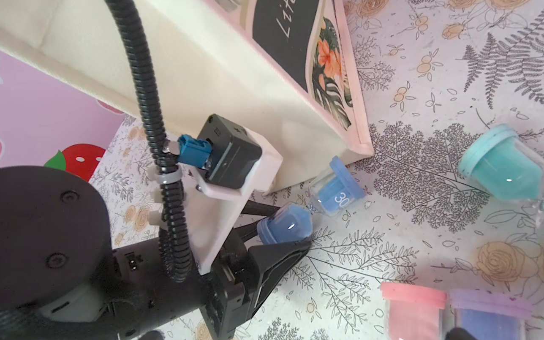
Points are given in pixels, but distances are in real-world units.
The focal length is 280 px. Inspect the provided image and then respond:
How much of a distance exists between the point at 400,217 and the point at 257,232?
12.4cm

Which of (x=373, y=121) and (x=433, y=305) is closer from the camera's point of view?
(x=433, y=305)

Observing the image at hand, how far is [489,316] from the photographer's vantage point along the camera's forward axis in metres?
0.147

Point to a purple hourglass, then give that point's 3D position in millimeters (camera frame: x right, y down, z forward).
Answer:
(490, 324), at (126, 83, 146)

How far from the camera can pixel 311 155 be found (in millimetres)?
292

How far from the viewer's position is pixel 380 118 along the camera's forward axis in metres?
0.286

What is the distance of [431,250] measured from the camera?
0.211m

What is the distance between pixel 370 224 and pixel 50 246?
0.219 metres

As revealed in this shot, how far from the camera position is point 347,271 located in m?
0.244

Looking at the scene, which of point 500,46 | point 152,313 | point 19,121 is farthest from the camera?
point 19,121

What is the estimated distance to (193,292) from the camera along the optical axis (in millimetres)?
180

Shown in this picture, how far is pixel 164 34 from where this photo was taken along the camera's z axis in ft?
0.648

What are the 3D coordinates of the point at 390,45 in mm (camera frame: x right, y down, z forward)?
(136, -131, 316)

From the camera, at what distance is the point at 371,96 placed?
303mm

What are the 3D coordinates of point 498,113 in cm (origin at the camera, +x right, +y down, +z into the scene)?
(19.1, -4.4, 22.2)

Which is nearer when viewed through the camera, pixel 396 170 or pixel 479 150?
pixel 479 150

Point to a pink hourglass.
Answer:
(412, 324)

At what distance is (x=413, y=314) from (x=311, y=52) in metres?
0.212
